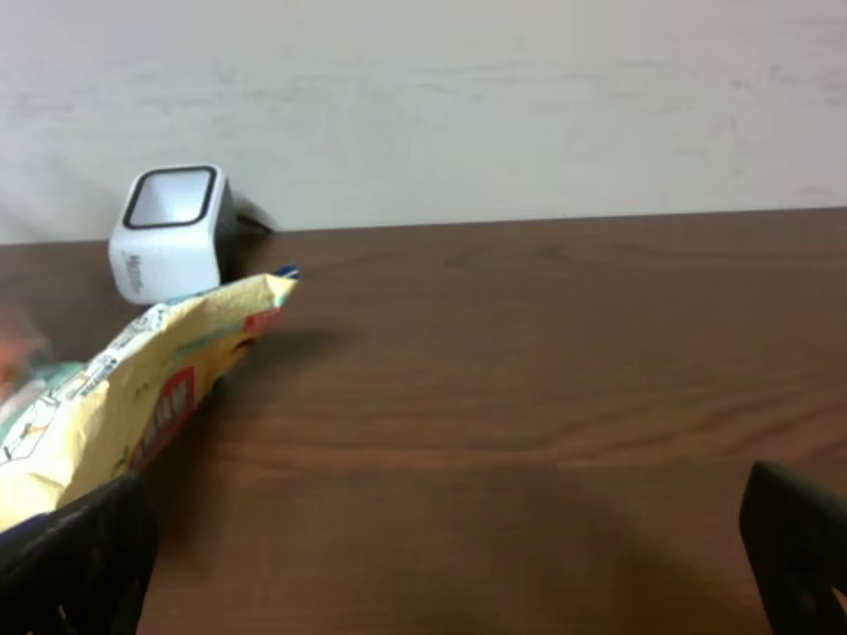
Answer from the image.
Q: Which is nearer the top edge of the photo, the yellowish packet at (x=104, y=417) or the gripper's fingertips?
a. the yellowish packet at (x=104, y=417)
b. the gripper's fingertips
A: a.
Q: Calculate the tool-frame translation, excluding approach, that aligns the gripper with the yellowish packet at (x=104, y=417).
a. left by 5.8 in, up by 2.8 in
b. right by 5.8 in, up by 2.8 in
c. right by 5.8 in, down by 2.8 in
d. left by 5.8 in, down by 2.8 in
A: d.
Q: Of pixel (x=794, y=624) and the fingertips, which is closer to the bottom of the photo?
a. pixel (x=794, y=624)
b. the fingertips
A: a.
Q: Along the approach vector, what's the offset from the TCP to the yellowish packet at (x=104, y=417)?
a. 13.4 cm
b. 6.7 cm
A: a.
